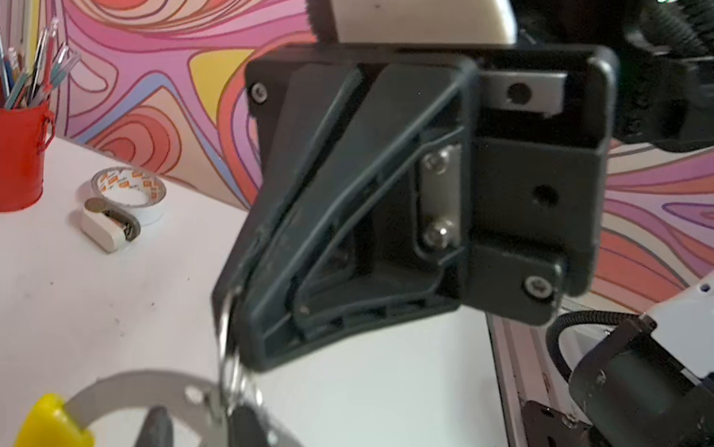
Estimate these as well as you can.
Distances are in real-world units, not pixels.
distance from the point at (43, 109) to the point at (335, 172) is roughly 49.1 centimetres
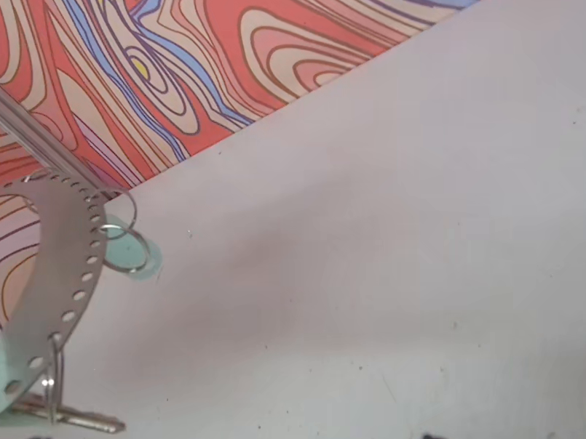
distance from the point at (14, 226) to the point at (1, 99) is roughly 19.9 centimetres
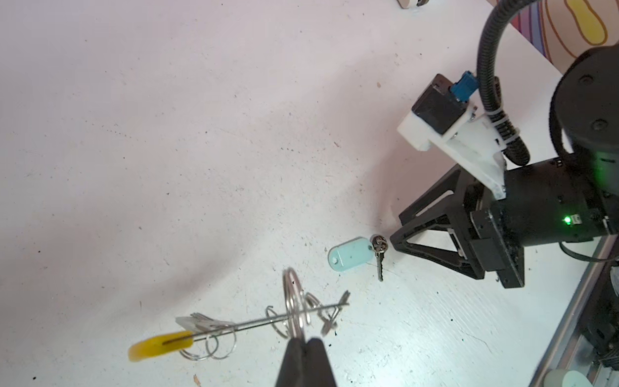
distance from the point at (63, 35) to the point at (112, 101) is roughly 9.1 centimetres
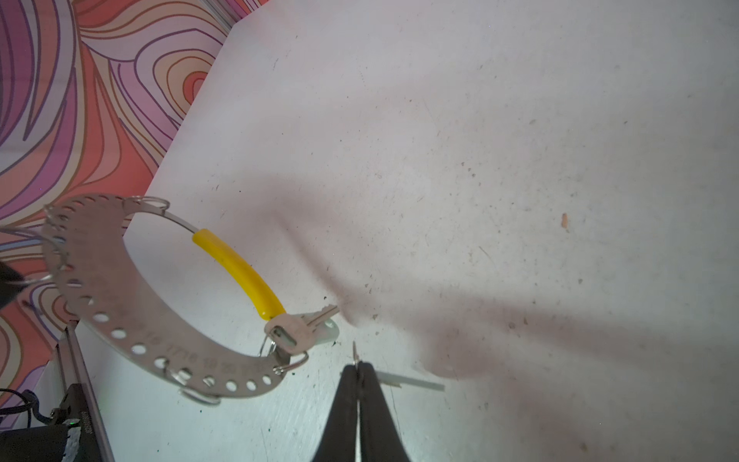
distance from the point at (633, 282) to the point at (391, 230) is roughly 11.8 centimetres
